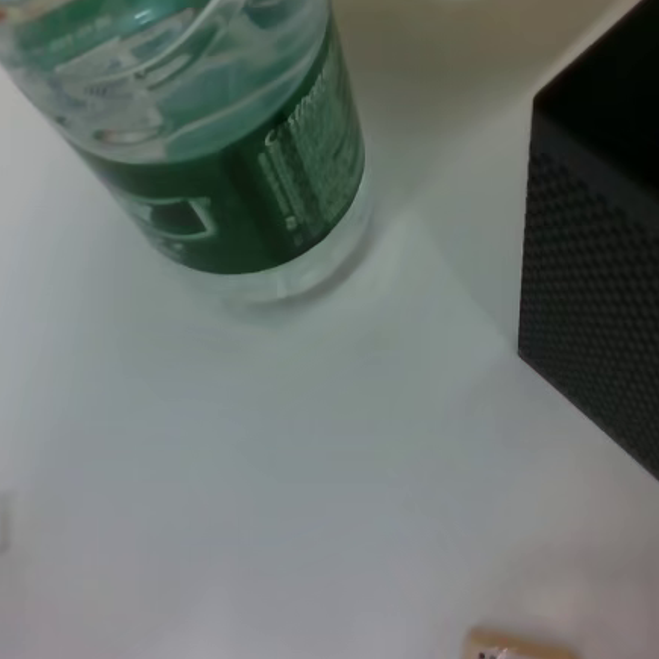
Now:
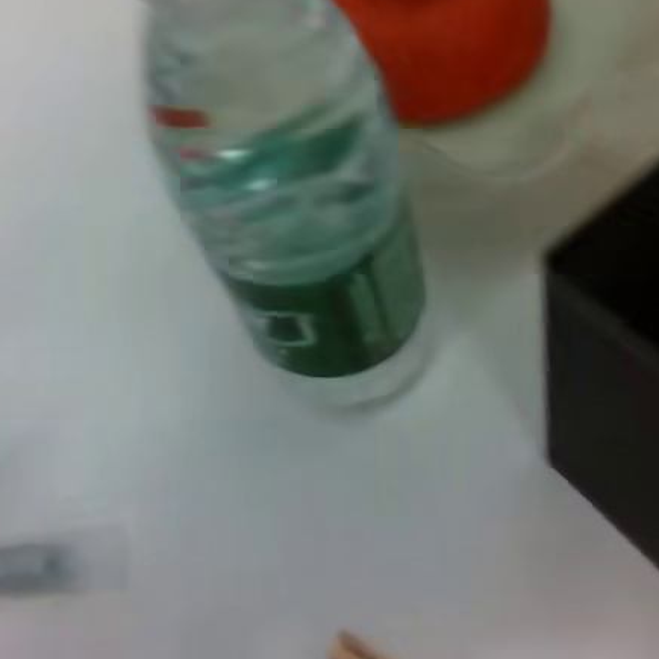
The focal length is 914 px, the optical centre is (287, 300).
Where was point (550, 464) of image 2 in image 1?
[526, 360]
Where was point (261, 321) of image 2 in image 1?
[144, 210]
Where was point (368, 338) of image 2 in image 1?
[289, 223]
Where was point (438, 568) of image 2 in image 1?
[395, 499]
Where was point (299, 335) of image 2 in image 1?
[194, 225]
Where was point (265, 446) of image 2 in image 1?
[171, 359]
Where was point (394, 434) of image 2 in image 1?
[332, 333]
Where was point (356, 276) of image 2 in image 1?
[267, 143]
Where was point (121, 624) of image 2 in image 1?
[6, 596]
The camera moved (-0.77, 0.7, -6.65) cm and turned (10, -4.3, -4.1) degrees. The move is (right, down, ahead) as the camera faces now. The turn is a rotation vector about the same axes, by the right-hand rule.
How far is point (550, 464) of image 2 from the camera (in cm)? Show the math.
Match in image 1: (526, 360)
Lens distortion: small
Corrected for the turn = (526, 360) rotated by (-10, 4.3, 4.1) degrees = (598, 548)
Parallax in y = 548 - 464 = 84 px
Pixels from centre = 548 - 300 = 248 px
Depth = (focal length · move down - pixels from centre · move ahead) / parallax = (914 · 0.7 - 248 · (-6.65)) / 84 = (639.8 - (-1649.2)) / 84 = 2289 / 84 = 27.2 cm
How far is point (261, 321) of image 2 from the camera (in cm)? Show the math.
Match in image 1: (144, 210)
Lens distortion: small
Corrected for the turn = (144, 210) rotated by (-10, 4.3, 4.1) degrees = (215, 363)
Parallax in x = 215 - 261 = -46 px
Pixels from centre = 215 - 287 = -72 px
Depth = (focal length · move right - pixels from centre · move ahead) / parallax = (914 · (-0.77) - (-72) · (-6.65)) / (-46) = (-703.78 - 478.8) / (-46) = -1182.58 / (-46) = 25.7 cm
